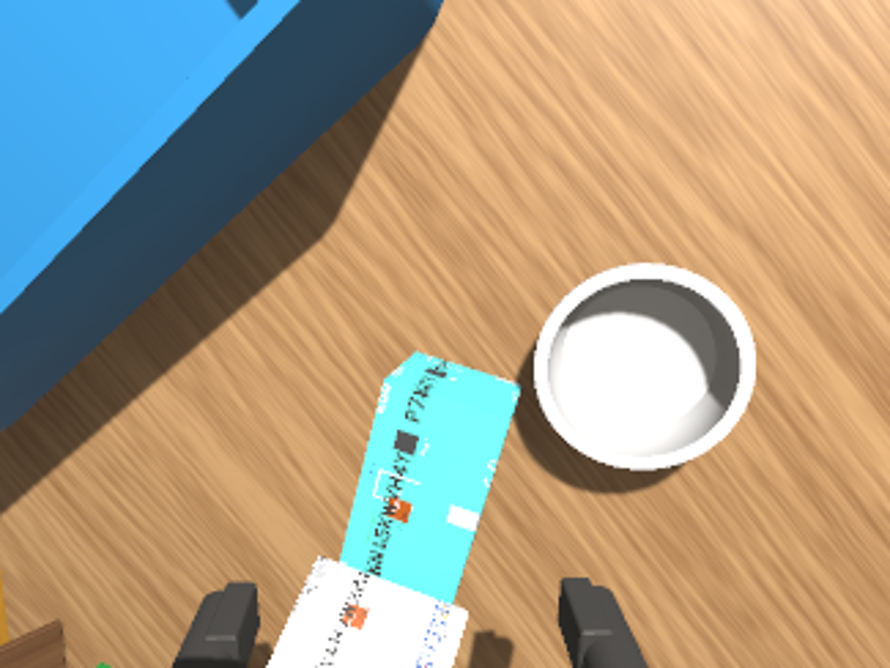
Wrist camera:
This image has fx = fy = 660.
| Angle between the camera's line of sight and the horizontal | 74° |
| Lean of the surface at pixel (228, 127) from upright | 0° |
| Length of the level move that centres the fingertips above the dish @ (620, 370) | 3.1 in |
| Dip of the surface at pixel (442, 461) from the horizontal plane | 0° |
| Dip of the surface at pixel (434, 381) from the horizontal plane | 89° |
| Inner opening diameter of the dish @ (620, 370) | 2.3 in |
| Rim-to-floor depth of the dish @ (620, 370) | 0.6 in |
